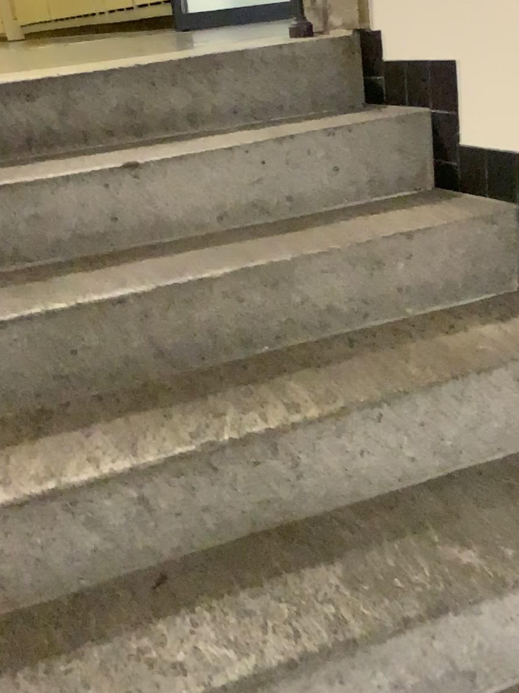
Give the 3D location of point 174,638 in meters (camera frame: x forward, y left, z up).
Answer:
(1.17, 0.11, -0.36)

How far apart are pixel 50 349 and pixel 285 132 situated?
2.34 ft

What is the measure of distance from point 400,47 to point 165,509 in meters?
1.20

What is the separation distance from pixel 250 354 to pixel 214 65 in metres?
0.78

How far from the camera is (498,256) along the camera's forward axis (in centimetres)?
177

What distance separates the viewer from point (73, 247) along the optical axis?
69.8 inches

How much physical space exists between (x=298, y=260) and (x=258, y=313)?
12cm

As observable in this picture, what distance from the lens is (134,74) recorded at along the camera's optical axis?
2067mm

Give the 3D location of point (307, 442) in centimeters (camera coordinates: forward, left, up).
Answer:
(138, -7, -14)

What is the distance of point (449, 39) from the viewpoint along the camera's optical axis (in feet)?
6.09

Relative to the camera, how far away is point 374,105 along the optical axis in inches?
84.1

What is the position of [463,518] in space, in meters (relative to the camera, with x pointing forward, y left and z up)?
(1.35, -0.30, -0.25)

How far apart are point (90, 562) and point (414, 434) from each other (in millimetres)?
515

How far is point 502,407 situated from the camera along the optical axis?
1484 millimetres

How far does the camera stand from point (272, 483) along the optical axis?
1377 mm

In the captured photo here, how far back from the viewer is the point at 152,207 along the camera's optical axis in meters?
1.81

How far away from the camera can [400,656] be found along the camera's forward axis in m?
1.16
